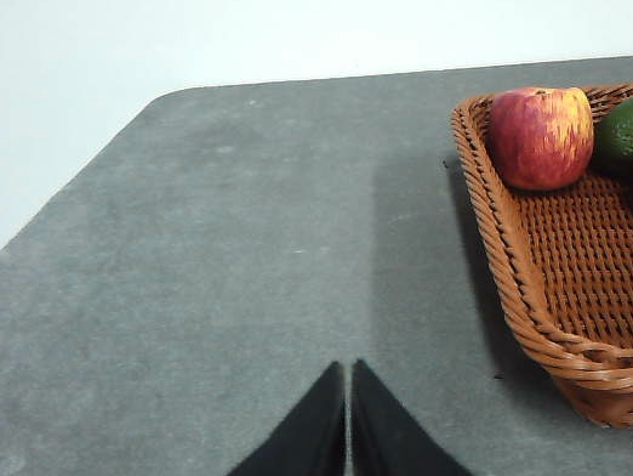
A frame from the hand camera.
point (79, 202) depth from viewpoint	18.9 in
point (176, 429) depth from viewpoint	10.3 in
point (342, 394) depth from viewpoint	4.2 in
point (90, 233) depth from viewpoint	16.9 in
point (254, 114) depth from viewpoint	24.9 in
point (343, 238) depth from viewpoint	15.2 in
